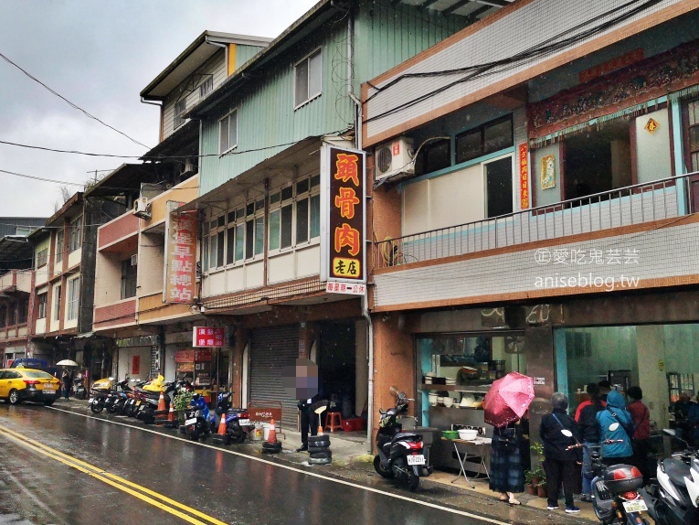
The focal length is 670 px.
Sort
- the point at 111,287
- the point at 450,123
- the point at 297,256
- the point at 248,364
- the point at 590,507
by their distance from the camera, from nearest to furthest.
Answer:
1. the point at 590,507
2. the point at 450,123
3. the point at 297,256
4. the point at 248,364
5. the point at 111,287

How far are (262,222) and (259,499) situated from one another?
38.0ft

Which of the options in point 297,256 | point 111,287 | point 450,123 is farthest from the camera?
point 111,287

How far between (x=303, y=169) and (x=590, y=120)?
8585mm

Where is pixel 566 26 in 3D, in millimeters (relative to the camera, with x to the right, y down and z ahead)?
(3579, -3874, 11110)

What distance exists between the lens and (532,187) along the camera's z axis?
40.8ft

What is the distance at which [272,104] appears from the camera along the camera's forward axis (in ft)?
64.1

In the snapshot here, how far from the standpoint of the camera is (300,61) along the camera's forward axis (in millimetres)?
18306

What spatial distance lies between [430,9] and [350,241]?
7148 mm

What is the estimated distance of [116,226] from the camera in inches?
1220

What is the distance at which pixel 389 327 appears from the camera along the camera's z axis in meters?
14.8

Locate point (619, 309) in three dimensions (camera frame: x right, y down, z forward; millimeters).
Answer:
(4173, 729, 10406)

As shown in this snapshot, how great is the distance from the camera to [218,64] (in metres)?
24.7

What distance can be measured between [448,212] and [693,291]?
221 inches

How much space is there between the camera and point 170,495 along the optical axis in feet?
33.0

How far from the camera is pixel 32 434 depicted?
57.6 feet

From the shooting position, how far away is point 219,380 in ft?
79.3

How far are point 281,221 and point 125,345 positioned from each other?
16.2 m

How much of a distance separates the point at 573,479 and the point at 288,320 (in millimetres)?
11366

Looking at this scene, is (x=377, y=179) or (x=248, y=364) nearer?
(x=377, y=179)

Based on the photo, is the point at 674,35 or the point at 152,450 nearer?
the point at 674,35

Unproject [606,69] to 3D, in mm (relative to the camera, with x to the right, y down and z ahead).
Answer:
(4237, -3191, 11137)

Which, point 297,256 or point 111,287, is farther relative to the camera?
point 111,287
